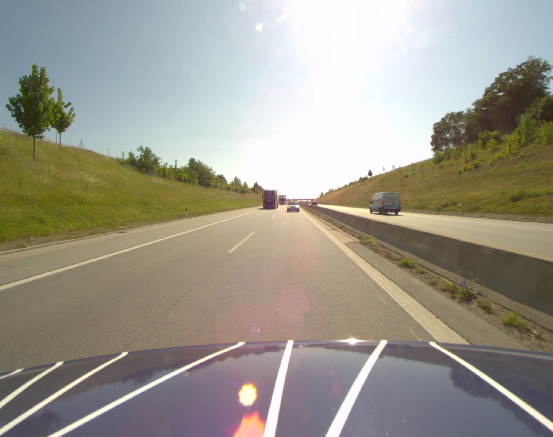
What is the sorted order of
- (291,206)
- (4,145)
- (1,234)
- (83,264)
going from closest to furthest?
(83,264), (1,234), (4,145), (291,206)

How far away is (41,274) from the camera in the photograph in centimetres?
738

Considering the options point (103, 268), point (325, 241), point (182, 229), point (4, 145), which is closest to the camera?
point (103, 268)

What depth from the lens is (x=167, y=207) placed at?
1153 inches

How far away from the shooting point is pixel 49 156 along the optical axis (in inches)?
1002

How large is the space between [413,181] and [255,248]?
66601 mm

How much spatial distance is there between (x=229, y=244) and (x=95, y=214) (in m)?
12.2

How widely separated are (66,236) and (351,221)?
1415cm

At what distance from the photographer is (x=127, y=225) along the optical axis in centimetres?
1883

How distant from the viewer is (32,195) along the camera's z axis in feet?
52.0

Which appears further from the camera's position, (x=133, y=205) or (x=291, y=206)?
(x=291, y=206)

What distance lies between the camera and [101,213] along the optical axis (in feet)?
61.8

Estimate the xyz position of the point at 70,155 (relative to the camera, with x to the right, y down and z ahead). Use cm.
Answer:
(-2153, -670, 2983)

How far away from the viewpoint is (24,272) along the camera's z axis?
762 centimetres

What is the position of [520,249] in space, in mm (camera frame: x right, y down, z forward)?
(8047, 995, 8726)

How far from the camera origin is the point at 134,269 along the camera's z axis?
24.5 ft

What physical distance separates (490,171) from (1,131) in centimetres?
5677

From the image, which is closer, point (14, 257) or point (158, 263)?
point (158, 263)

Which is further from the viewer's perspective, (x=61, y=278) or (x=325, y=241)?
(x=325, y=241)

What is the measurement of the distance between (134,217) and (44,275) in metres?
14.6

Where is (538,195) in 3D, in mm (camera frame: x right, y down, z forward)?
(22607, -2008, 22454)

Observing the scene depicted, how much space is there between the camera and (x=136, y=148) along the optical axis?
4370 centimetres

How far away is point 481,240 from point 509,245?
45.3 inches
